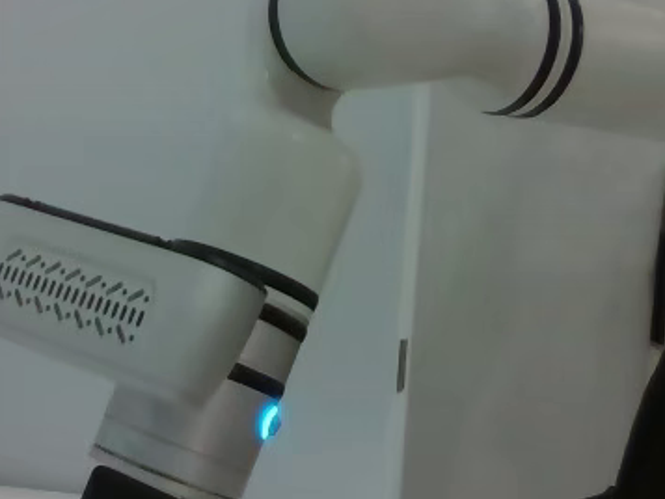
depth of the spot at (x=131, y=120): 92.1 cm
real distance the spot at (x=464, y=406) to the spot at (x=53, y=79): 109.4 cm
the spot at (x=103, y=112) z distance from camera: 92.3 cm
the spot at (x=438, y=330) / the spot at (x=472, y=149) distance: 29.8 cm
farther-by the spot at (x=464, y=406) vs the spot at (x=53, y=79): 91.9 cm
depth of the spot at (x=472, y=149): 186.4 cm
d(the spot at (x=401, y=239), the spot at (x=103, y=112)): 26.4 cm
